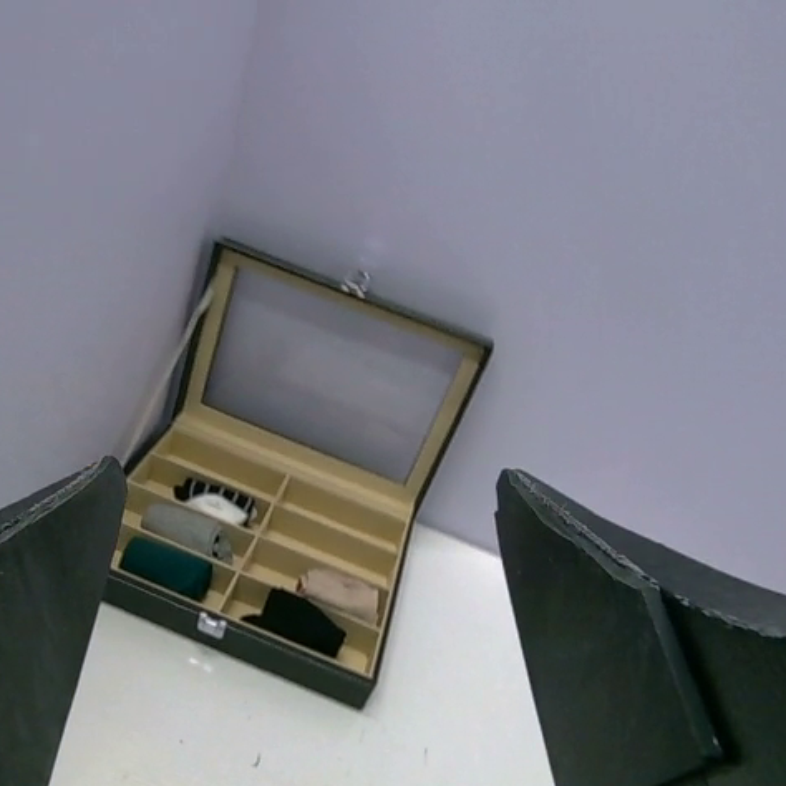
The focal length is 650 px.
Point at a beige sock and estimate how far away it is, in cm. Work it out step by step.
Location: (339, 589)
Edge pixels: (301, 576), (377, 606)
Span in the image = √((377 - 301)² + (606 - 576)²) = 82 px
Actual span ≈ 8.5 cm
Distance = focal length × actual span / span in the image = 650 × 8.5 / 82 = 67.4 cm
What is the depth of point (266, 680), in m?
0.64
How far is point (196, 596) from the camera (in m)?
0.65
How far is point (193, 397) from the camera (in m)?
0.85
